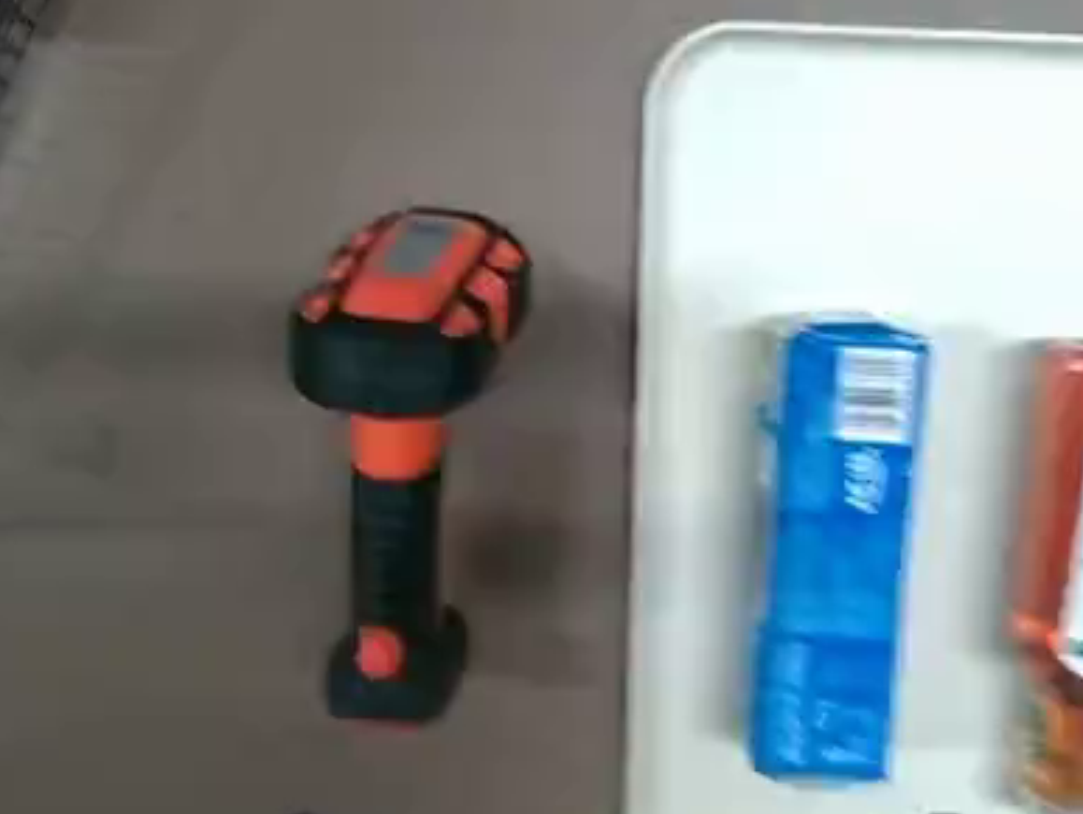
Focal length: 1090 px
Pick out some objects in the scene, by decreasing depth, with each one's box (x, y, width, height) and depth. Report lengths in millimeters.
1. blue package: [752, 320, 177, 463], 394 mm
2. orange black flashlight: [289, 208, 241, 516], 368 mm

